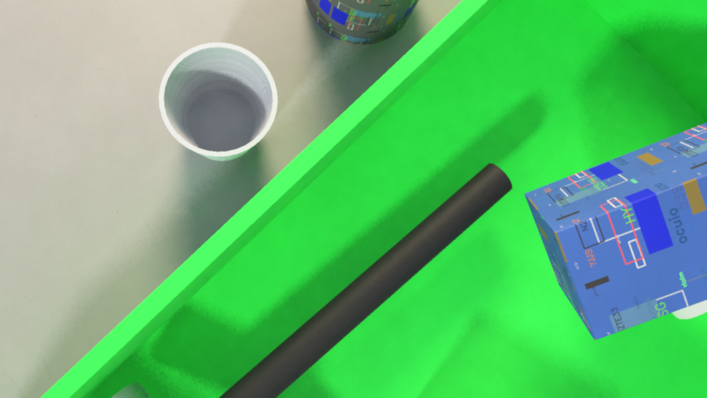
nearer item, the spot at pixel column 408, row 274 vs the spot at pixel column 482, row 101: spot at pixel column 408, row 274
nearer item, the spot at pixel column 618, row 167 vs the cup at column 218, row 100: spot at pixel column 618, row 167
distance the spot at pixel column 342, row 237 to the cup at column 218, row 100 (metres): 0.14
